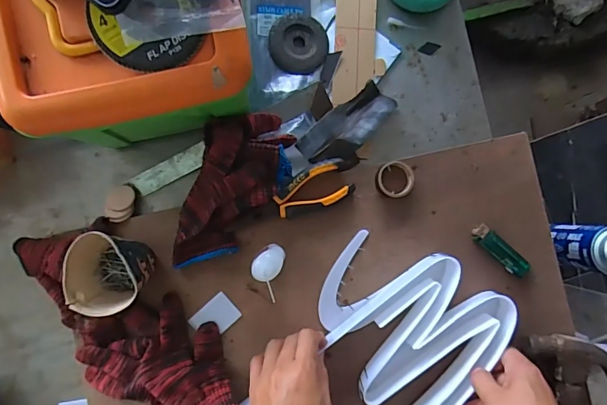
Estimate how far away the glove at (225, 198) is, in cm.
48.7
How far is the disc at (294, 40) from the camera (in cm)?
53.5
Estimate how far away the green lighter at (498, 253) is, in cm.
52.4
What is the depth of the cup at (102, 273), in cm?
45.8
